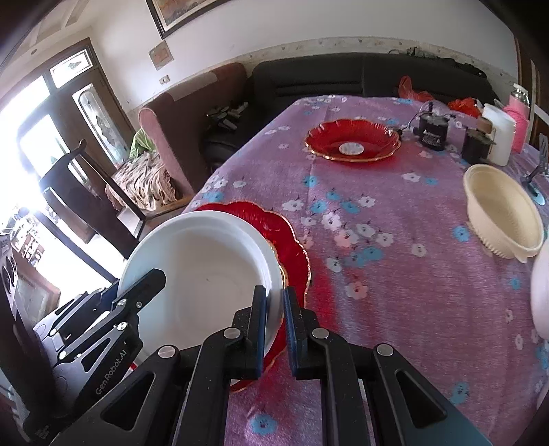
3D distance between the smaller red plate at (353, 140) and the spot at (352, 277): 273 millimeters
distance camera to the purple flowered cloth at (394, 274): 176 millimeters
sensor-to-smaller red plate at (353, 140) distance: 339 millimeters
